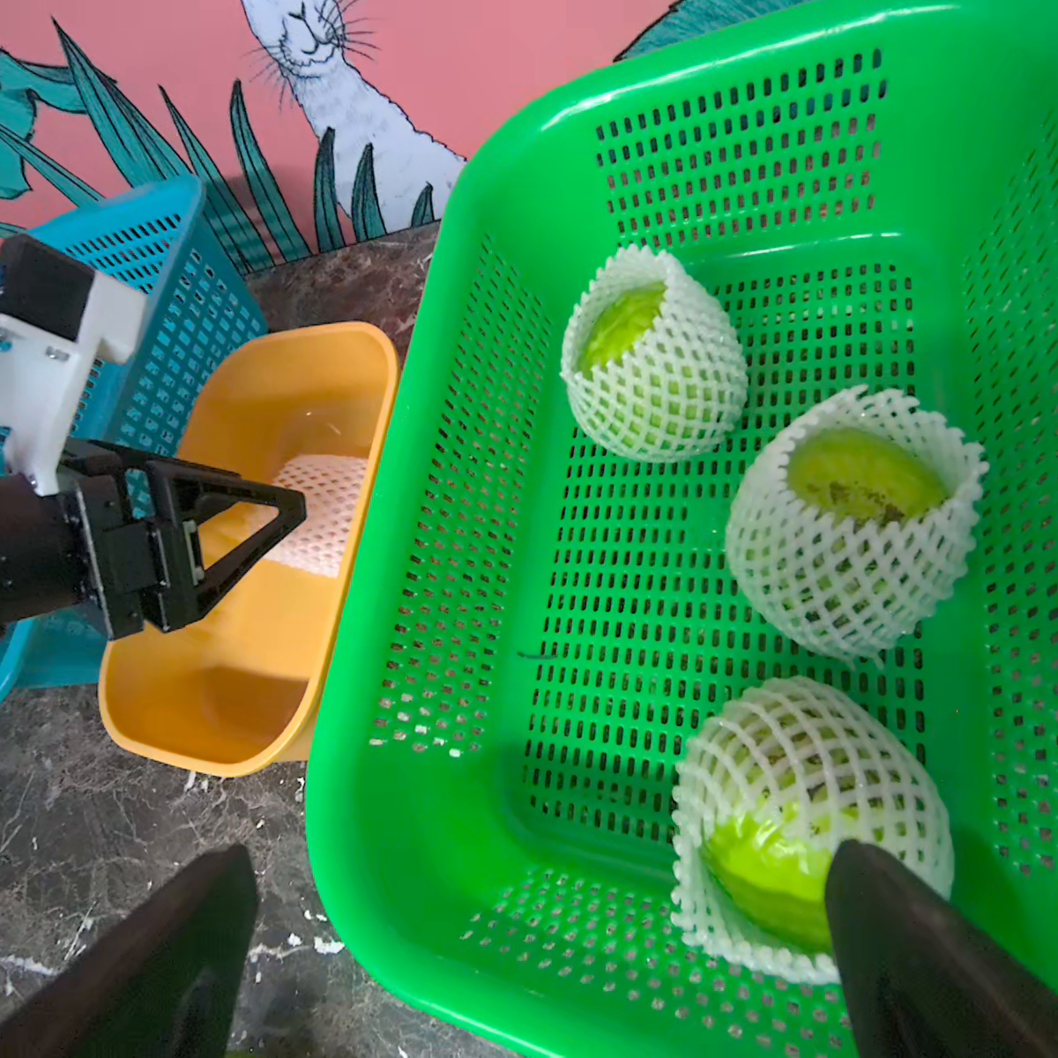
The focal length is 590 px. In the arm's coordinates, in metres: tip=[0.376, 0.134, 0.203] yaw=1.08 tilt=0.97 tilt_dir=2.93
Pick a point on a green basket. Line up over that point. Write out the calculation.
Green basket: pixel (893, 174)
Spot straight below the gripper: (696, 863)
Error right in the image ≈ 0.130 m
Error up in the image ≈ 0.276 m
Image right, in the arm's axes = (cos(yaw), sin(yaw)) = (cos(1.08), sin(1.08)) = (0.471, 0.882)
Image up, in the arm's axes = (-sin(yaw), cos(yaw)) = (-0.882, 0.471)
Move = error right × image right + error up × image up = 0.130 × (0.471, 0.882) + 0.276 × (-0.882, 0.471) = (-0.182, 0.245) m
Goal = tip + move = (0.376, 0.134) + (-0.182, 0.245) = (0.194, 0.379) m
Length of the move = √((-0.182)² + 0.245²) = 0.305 m
Lined up already (within 0.02 m)? 0.305 ≥ 0.02, so no
